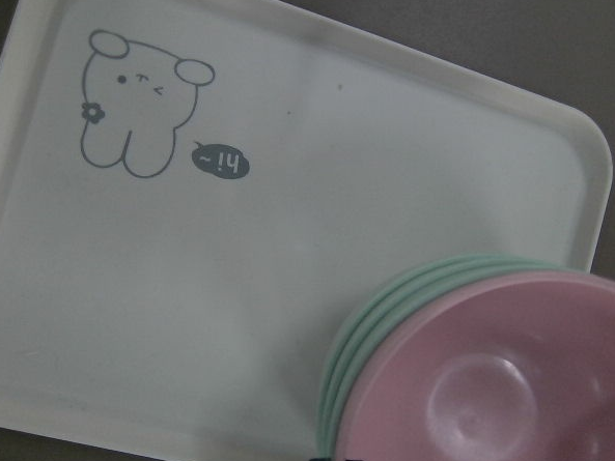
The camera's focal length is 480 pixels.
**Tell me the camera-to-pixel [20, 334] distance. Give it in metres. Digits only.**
0.218

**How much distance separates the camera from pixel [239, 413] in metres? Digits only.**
0.237

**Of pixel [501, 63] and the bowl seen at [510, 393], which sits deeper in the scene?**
pixel [501, 63]

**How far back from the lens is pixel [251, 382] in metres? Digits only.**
0.237

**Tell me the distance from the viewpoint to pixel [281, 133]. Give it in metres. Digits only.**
0.239

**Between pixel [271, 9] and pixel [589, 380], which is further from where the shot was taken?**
pixel [271, 9]

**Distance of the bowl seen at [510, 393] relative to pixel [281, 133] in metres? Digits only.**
0.161

